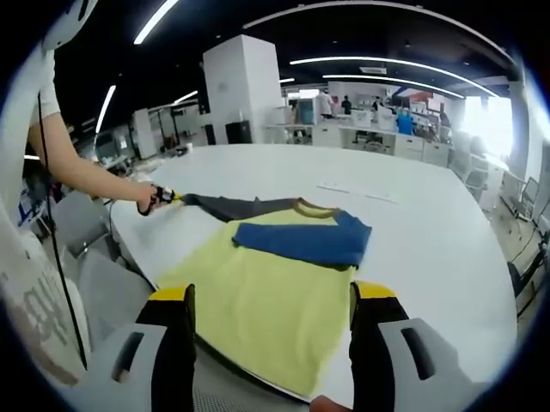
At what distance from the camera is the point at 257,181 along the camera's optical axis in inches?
29.09

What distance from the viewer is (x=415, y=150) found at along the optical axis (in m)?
1.678

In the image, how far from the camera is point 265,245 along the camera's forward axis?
40.1 cm

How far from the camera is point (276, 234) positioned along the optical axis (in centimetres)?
42.9

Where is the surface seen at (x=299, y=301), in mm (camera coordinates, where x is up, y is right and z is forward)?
(-160, 47, 274)

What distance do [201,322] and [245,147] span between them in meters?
1.307

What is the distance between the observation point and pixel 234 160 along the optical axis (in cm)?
107.6

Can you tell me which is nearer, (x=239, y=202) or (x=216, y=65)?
(x=239, y=202)

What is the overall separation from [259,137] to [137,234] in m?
2.881

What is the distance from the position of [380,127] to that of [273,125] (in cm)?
162.7

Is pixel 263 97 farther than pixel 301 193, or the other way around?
pixel 263 97

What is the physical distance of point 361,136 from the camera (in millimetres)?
4368

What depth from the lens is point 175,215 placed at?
0.583 meters

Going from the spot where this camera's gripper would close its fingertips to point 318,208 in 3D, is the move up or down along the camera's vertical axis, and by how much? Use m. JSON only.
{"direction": "up", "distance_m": 0.051}

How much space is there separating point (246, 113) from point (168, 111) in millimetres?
6451

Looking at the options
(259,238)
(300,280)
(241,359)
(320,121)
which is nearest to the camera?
(241,359)

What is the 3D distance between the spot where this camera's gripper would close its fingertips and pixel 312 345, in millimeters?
169

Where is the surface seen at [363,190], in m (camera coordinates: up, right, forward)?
(0.059, 0.326, 0.582)

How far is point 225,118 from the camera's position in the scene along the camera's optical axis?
3.076m

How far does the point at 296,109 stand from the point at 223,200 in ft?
7.786

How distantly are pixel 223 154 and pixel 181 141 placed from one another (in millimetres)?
7760

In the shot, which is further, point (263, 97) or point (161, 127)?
point (161, 127)

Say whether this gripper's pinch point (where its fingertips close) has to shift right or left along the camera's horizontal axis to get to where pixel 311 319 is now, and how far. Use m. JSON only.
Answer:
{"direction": "right", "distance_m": 0.052}

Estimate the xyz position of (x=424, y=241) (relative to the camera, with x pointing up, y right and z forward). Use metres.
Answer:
(-0.086, 0.378, 0.327)

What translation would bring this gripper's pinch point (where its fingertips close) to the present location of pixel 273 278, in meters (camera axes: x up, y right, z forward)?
(-0.080, -0.007, 0.198)

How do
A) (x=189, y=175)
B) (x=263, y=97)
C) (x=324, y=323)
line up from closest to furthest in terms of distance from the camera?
1. (x=324, y=323)
2. (x=189, y=175)
3. (x=263, y=97)

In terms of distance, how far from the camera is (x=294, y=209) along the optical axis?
0.524m
